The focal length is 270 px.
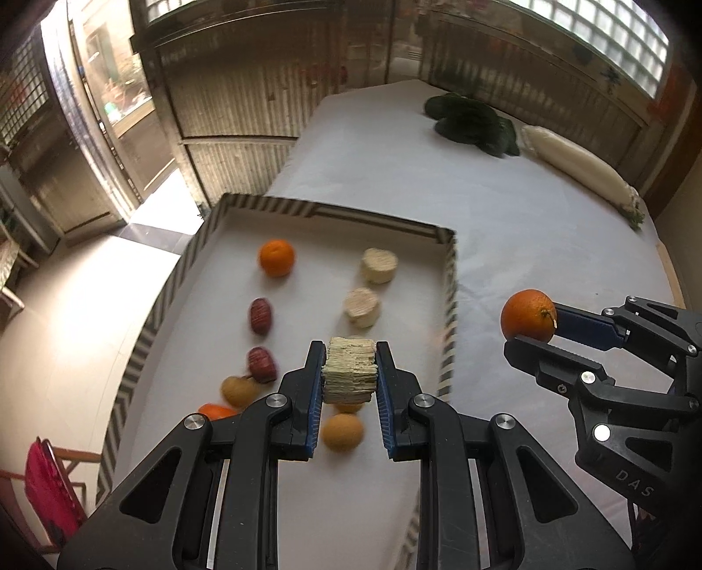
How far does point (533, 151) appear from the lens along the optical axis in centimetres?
36.7

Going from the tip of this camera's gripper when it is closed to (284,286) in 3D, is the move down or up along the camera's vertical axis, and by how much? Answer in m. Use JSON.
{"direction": "up", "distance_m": 0.034}

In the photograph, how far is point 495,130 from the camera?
1.105 ft

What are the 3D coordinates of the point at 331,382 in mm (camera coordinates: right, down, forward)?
(-6, 37, 100)

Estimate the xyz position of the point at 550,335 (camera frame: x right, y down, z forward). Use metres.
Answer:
(0.104, 0.025, 0.108)

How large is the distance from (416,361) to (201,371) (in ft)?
0.554

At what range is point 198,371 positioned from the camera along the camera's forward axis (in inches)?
7.25

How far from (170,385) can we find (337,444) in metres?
0.142

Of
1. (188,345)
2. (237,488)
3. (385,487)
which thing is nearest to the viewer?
(237,488)

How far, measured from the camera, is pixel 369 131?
36.8 centimetres

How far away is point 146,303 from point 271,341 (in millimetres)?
1269

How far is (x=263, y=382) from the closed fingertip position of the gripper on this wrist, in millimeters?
81

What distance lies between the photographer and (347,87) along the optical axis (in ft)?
1.795

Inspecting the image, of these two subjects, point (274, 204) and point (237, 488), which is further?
point (274, 204)

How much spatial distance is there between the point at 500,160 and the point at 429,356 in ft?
1.156

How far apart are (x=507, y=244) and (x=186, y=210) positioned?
1.653 m

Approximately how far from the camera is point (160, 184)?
1.527 meters

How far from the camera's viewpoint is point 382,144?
349mm

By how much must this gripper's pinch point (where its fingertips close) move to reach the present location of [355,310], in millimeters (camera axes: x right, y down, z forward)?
(6, -18, 66)

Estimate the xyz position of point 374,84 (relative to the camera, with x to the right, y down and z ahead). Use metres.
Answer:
(0.066, -0.488, 0.521)

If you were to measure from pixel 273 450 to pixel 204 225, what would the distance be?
216mm

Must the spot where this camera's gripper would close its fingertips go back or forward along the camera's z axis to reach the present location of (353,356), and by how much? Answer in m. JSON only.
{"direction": "back", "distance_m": 0.025}

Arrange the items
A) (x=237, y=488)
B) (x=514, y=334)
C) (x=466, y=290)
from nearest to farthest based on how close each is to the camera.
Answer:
1. (x=237, y=488)
2. (x=514, y=334)
3. (x=466, y=290)

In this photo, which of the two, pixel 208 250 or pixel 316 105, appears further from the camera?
pixel 316 105

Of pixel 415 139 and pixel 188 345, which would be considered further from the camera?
pixel 415 139

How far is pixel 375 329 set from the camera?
0.209 meters

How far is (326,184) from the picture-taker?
29.7 cm
